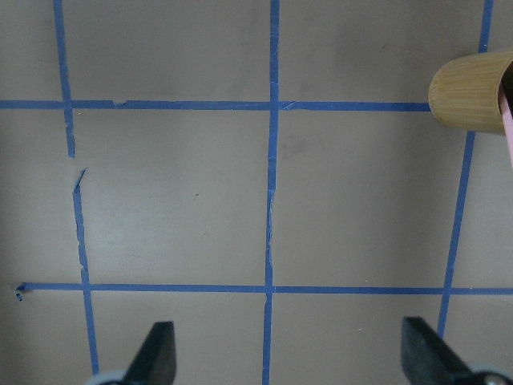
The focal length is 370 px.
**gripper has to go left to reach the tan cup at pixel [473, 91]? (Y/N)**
N

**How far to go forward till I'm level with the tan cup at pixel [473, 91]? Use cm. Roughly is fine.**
20 cm forward.

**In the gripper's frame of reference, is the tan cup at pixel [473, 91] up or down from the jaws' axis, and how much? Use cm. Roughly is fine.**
13 cm up.

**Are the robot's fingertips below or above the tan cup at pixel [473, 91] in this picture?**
Below.

